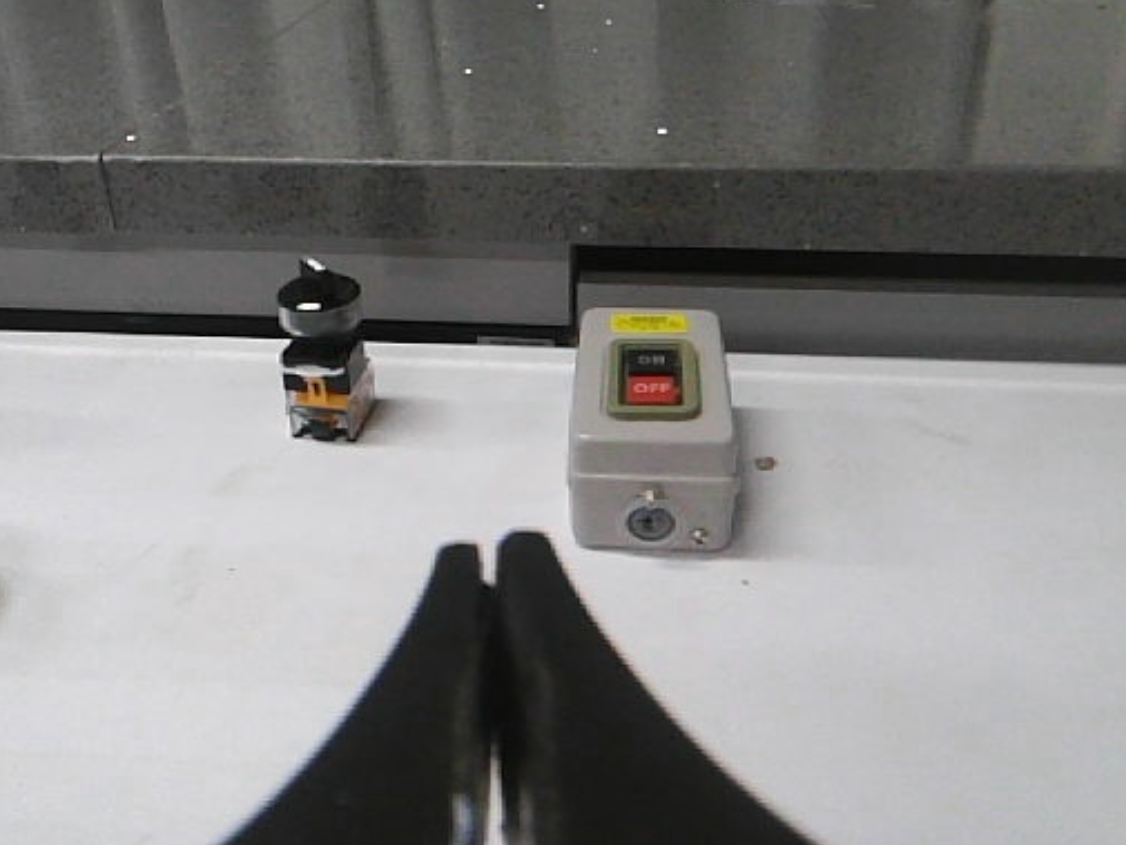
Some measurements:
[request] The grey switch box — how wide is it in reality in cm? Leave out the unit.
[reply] 5.6
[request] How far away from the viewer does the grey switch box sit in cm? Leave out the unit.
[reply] 38.5
